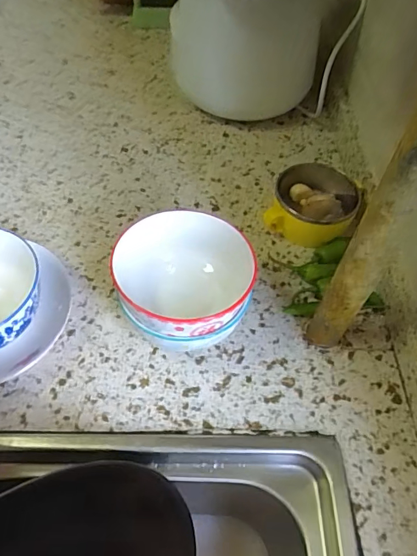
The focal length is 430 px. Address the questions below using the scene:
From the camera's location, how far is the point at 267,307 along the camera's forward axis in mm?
462

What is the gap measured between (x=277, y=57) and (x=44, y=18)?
0.525 m

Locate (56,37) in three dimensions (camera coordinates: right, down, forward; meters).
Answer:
(-0.271, -0.430, 0.772)

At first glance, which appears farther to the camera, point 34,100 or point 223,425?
point 34,100

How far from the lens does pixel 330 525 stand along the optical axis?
0.349m

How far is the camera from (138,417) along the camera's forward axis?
15.35 inches

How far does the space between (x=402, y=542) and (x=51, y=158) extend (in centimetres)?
57.7

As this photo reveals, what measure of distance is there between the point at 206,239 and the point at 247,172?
0.200 meters

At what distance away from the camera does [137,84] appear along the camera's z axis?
27.42 inches

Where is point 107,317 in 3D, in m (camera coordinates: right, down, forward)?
(-0.105, 0.041, 0.450)

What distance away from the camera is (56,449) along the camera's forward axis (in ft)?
1.215

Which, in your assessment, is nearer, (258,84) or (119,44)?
(258,84)

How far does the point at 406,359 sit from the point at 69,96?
0.598 metres

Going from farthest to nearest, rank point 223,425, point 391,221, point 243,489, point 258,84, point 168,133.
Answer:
point 168,133
point 258,84
point 243,489
point 223,425
point 391,221

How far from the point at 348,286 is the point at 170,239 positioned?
6.95 inches

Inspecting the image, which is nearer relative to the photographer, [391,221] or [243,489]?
[391,221]

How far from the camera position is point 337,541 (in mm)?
343

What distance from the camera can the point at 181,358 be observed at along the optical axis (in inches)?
16.73

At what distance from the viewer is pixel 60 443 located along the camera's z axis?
37.3 centimetres

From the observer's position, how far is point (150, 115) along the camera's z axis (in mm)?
652

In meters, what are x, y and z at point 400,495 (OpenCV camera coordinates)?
(0.160, 0.181, 0.361)

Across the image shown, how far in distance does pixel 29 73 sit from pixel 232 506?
70.7 cm

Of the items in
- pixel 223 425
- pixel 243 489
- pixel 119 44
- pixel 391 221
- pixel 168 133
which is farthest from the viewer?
pixel 119 44
